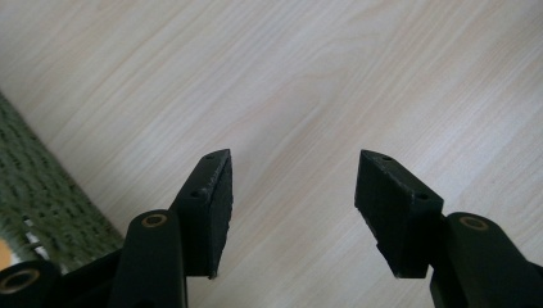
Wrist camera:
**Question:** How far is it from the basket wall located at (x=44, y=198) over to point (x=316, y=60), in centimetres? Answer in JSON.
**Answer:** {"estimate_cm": 21.7}

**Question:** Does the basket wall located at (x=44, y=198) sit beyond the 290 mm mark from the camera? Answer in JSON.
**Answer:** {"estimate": false}

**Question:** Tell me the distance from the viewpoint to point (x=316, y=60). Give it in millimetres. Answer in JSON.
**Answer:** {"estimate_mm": 219}

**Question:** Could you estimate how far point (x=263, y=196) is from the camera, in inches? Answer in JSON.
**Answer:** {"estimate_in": 8.4}

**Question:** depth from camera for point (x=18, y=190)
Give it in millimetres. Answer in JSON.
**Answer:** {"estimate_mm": 174}

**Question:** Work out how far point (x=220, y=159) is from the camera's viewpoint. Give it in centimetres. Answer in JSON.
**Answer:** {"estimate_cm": 9.5}

